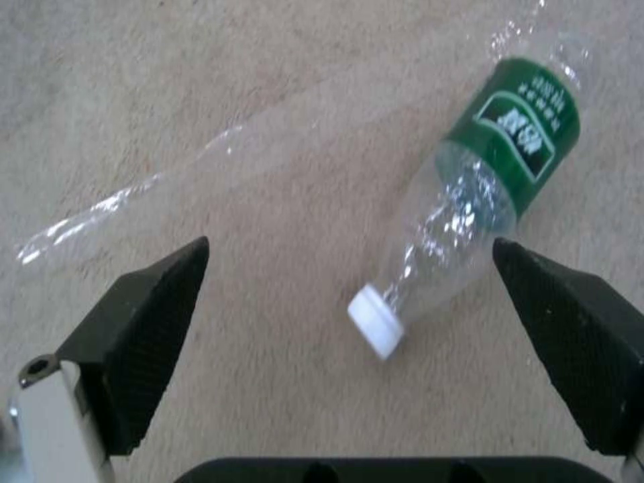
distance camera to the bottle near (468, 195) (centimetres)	18.2
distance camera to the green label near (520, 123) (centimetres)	17.6
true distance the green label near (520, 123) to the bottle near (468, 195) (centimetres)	3.9
